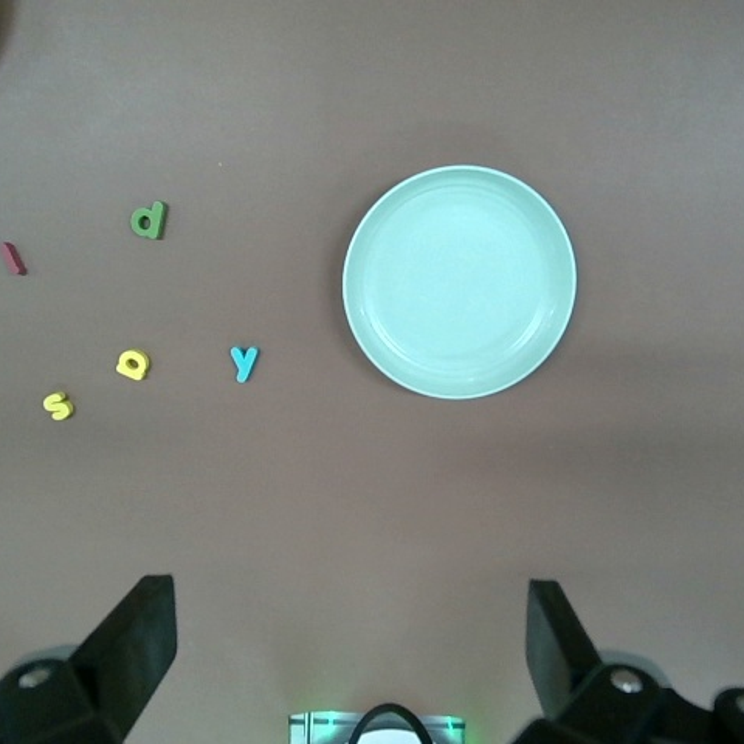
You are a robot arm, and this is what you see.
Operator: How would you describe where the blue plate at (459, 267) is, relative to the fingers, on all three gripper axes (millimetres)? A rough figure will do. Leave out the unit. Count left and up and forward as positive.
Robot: (-70, 111, 379)
